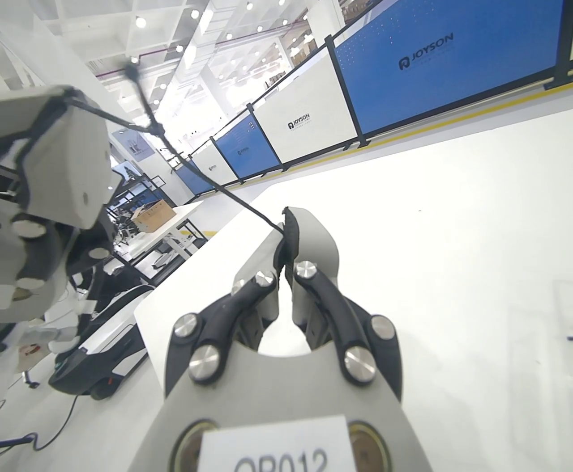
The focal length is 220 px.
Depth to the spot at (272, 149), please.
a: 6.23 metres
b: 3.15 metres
b
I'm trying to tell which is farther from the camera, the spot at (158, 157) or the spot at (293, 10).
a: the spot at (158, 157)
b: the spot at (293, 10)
b
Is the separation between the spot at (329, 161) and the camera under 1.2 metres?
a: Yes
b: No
b
